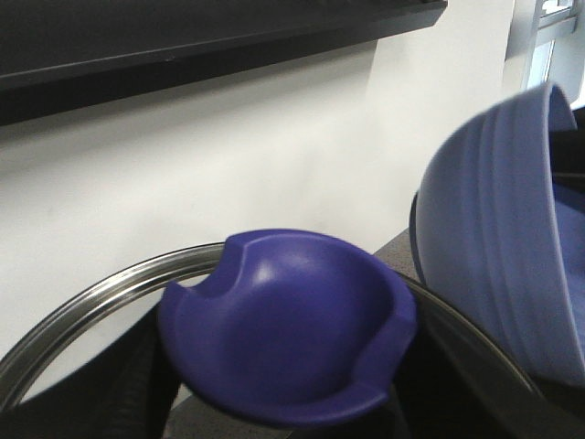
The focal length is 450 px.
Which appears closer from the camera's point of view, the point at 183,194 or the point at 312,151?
the point at 183,194

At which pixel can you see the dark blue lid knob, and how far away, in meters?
[288,324], 0.106 meters

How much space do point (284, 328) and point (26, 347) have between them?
0.293 feet

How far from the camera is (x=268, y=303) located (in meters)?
0.11

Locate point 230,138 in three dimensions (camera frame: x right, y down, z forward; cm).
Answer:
(-5.3, -5.3, 38.4)

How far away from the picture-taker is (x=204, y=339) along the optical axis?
9.6 centimetres

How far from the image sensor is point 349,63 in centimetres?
47.1

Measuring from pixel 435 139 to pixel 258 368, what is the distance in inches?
24.43

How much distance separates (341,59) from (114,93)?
279mm

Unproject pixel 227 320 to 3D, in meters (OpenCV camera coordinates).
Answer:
(-0.015, 0.027, 0.103)

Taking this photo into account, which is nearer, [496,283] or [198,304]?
[198,304]

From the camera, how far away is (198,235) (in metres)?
0.39

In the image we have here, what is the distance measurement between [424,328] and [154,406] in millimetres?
63

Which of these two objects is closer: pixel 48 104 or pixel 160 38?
pixel 48 104

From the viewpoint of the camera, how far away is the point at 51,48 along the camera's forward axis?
21.5cm

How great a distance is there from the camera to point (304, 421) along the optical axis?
0.258 feet

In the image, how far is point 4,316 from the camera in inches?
11.54

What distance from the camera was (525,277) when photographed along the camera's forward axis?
194 mm
